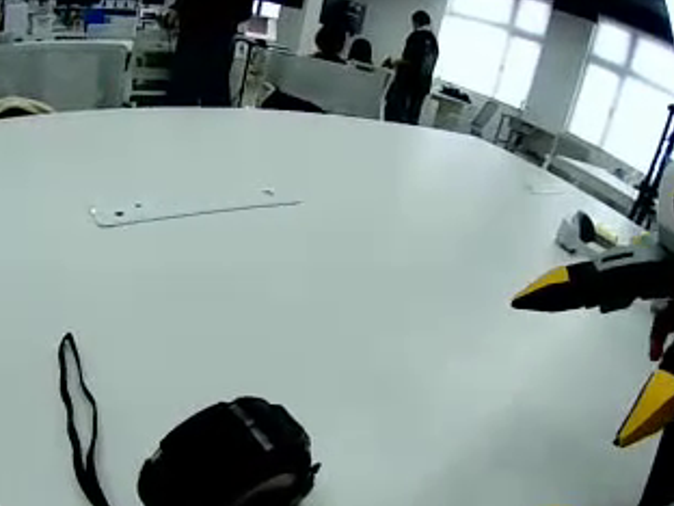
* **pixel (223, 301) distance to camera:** 40.1 cm
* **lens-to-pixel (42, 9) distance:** 392.2 cm
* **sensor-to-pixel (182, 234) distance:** 49.5 cm
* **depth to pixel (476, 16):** 580.9 cm
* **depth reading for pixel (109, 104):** 109.1 cm
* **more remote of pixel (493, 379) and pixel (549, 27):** Pixel (549, 27)
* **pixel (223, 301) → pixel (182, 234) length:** 13.5 cm
